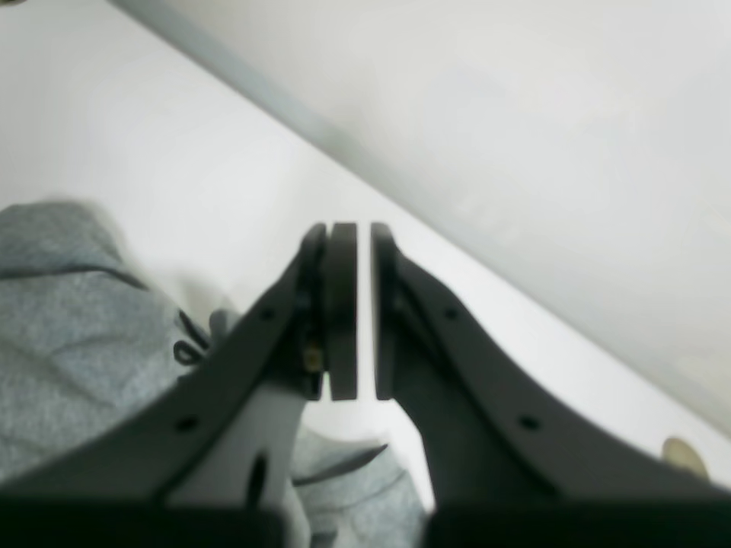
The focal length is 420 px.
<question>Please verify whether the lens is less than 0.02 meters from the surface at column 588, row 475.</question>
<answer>no</answer>
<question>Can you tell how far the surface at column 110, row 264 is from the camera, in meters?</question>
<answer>~0.296 meters</answer>
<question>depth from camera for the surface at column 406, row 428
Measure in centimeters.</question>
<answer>~37.2 centimeters</answer>
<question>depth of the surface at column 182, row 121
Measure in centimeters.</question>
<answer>~41.2 centimeters</answer>
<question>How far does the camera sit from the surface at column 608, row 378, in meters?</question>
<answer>~0.495 meters</answer>
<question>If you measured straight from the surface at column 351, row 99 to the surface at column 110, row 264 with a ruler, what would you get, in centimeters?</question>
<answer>~33.9 centimeters</answer>
